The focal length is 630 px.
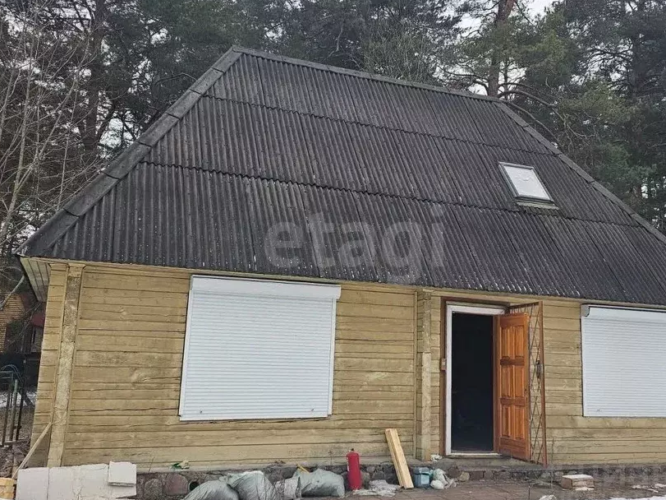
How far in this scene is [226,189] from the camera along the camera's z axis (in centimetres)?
863

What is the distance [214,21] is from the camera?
66.7ft

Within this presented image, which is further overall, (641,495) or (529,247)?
(529,247)

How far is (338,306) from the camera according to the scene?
27.9ft

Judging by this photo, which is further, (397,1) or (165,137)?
(397,1)

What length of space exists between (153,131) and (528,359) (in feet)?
20.7

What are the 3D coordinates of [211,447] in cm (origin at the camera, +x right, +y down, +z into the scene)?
(-147, 239, 768)

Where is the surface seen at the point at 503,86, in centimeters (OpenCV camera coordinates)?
(575, -548, 2089)

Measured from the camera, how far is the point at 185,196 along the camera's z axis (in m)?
8.25

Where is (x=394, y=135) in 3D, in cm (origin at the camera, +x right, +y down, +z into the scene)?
(112, -207, 1130)

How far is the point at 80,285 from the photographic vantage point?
24.4 ft

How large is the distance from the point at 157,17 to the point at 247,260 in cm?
1526

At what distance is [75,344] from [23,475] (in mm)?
1487

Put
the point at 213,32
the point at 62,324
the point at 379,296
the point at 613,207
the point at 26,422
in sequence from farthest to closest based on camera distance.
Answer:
the point at 213,32, the point at 26,422, the point at 613,207, the point at 379,296, the point at 62,324

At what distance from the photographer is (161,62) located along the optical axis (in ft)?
65.6

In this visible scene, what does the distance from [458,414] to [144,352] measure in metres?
7.86

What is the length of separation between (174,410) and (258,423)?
104cm

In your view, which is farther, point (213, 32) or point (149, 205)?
point (213, 32)

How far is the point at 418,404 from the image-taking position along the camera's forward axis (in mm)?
8667

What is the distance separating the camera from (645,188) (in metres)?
23.3

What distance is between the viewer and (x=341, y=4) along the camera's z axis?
21874 millimetres

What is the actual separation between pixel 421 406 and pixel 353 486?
4.87ft

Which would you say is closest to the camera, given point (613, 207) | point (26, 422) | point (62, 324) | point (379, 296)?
point (62, 324)
